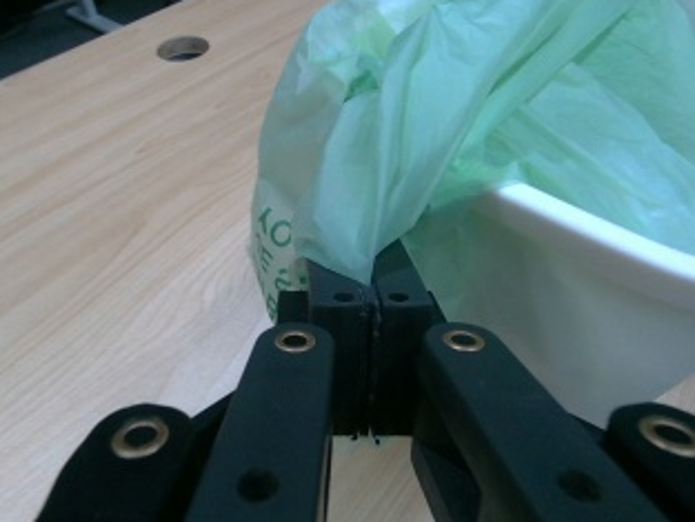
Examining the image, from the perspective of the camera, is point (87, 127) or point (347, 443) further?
point (87, 127)

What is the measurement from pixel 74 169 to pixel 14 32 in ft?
6.591

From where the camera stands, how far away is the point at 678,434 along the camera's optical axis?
2.46 inches

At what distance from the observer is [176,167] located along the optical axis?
1.090 ft

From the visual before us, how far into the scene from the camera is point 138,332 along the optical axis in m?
0.246

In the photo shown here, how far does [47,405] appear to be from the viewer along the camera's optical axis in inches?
8.59

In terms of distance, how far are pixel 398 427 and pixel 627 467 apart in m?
0.040

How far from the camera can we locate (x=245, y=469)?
0.168ft

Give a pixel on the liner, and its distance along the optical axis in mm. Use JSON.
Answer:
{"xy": [418, 149], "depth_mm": 100}

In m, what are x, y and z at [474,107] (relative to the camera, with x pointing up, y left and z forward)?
(0.032, -0.026, 0.103)

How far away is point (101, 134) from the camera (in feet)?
1.166

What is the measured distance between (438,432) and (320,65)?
3.14 inches

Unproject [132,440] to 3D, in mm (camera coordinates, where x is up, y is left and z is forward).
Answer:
(-22, 26, 57)

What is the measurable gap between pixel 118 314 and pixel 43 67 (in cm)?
30.5

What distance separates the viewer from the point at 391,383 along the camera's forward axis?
0.088m

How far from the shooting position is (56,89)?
0.395m

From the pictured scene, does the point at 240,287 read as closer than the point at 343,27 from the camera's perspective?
No

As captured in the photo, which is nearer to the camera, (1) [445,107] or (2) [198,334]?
(1) [445,107]
